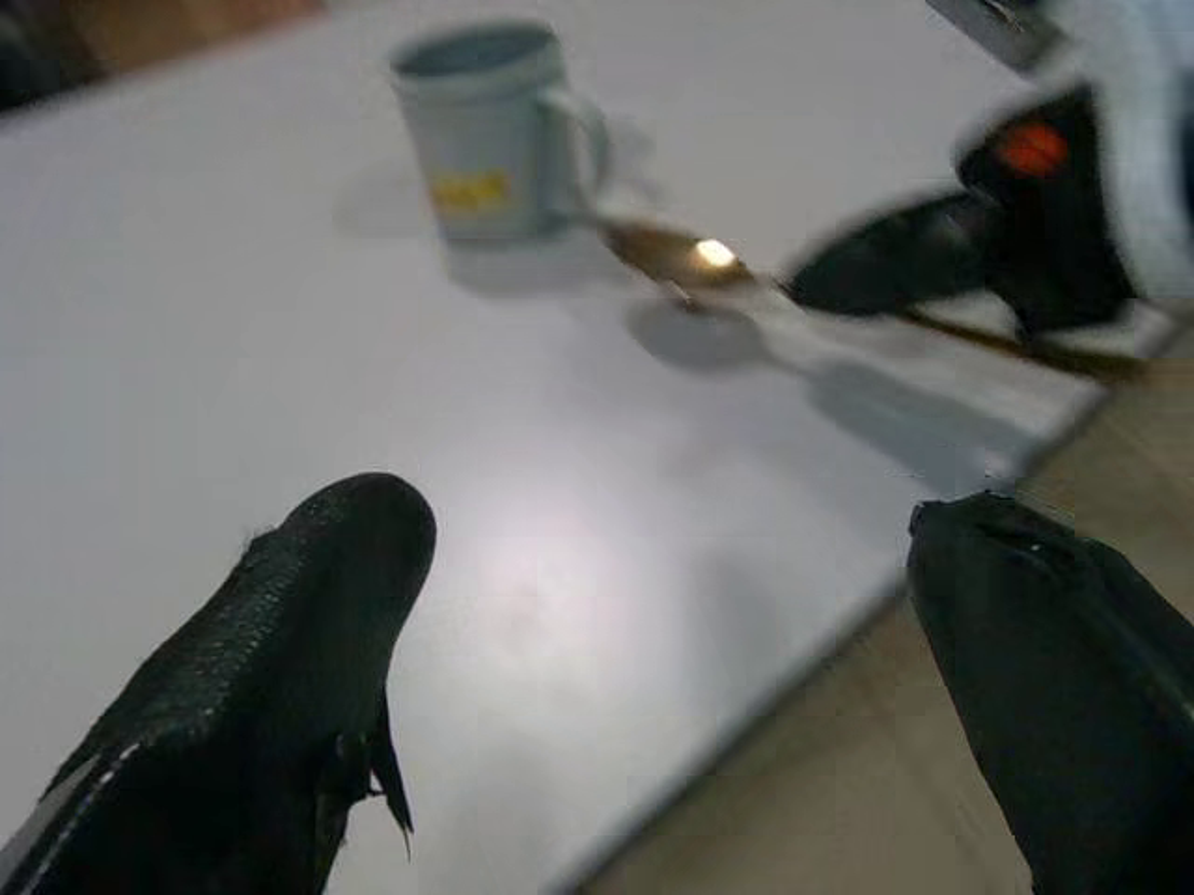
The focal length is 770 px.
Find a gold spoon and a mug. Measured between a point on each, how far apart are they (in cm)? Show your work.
Gold spoon: at (685, 261), depth ≈ 27.1 cm
Mug: at (495, 120), depth ≈ 30.2 cm
Difference across the image ≈ 9.6 cm
Depth difference = 30.2 - 27.1 = 3.1 cm
Distance = √(difference across the image² + depth difference²) = √(9.6² + 3.1²) = 10.1 cm
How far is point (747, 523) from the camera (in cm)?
23.4
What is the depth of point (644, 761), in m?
0.190
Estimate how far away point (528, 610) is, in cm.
22.3
